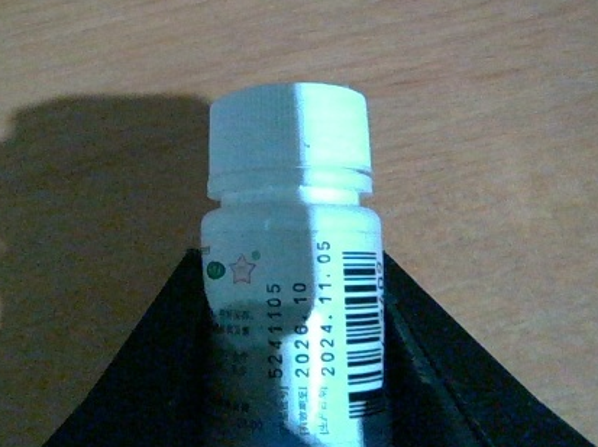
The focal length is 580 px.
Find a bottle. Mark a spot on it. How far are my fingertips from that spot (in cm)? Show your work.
Where the fingertips would meet: at (281, 273), depth: about 10.0 cm
Bottle: at (296, 405), depth: about 7.3 cm
Ahead = object depth - fingertip depth = 7.3 - 10.0 = -2.7 cm
Right of the fingertips: about 0.0 cm
Down from the fingertips: about 1.1 cm
Straight-line distance = sqrt(ahead^2 + right^2 + down^2) = sqrt((-2.7)^2 + 0.0^2 + 1.1^2) = 2.9 cm
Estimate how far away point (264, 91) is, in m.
0.09
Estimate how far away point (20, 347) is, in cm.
11.0
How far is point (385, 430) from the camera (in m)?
0.08
